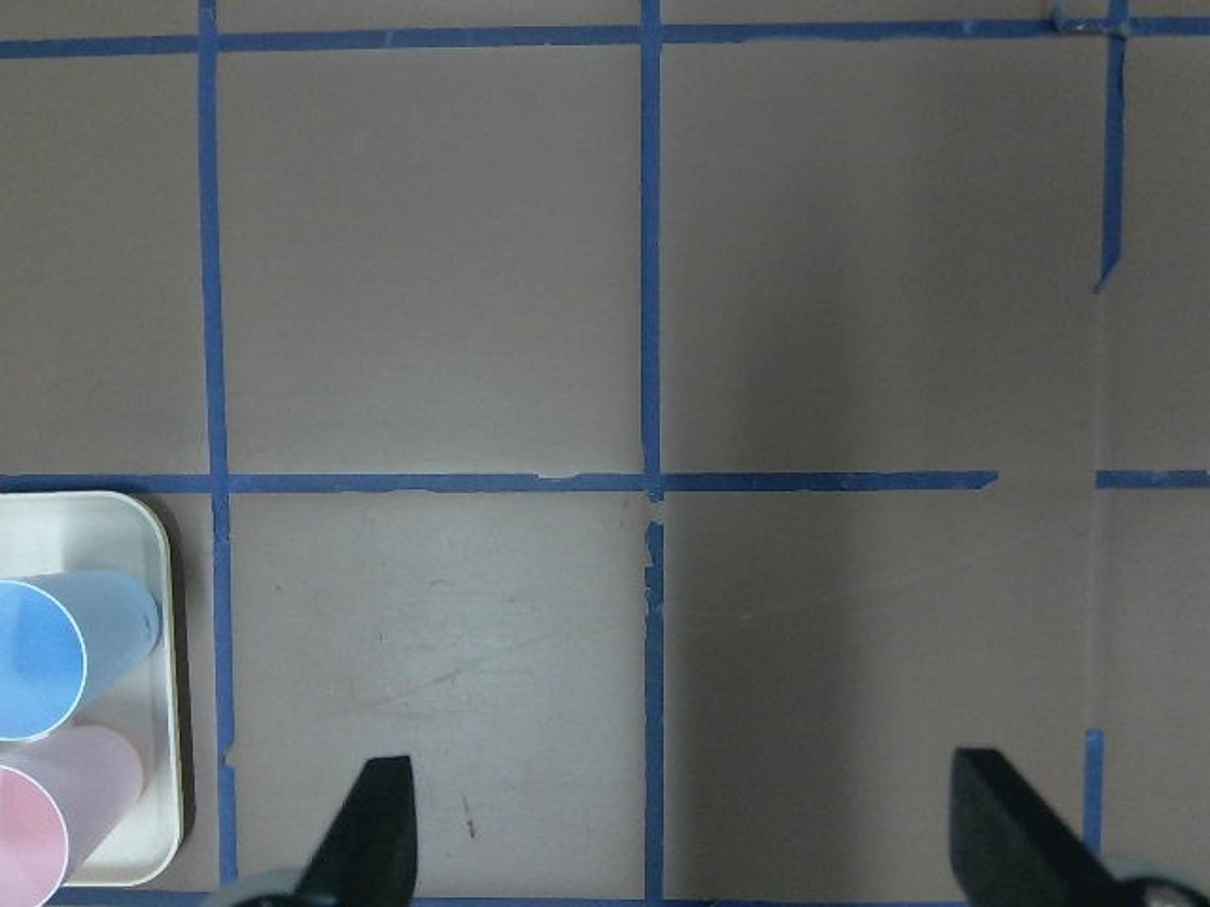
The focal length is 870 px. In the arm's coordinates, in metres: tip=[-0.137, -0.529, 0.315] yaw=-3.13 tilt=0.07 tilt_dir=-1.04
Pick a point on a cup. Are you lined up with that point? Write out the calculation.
Cup: pixel (78, 628)
Going straight down, the gripper lands at: (653, 533)
Offset right in the image ≈ -0.275 m
Offset up in the image ≈ -0.034 m
Image right, in the arm's axes = (cos(yaw), sin(yaw)) = (cos(-3.13), sin(-3.13)) = (-1.000, -0.012)
Image up, in the arm's axes = (-sin(yaw), cos(yaw)) = (0.012, -1.000)
Move = offset right * image right + offset up * image up = -0.275 * (-1.000, -0.012) + (-0.034) * (0.012, -1.000) = (0.275, 0.037) m
Target = tip + move = (-0.137, -0.529) + (0.275, 0.037) = (0.138, -0.492) m
Distance to move = sqrt(0.275^2 + 0.037^2) = 0.277 m
Lined up (within 0.02 m)? 0.277 >= 0.02, so no
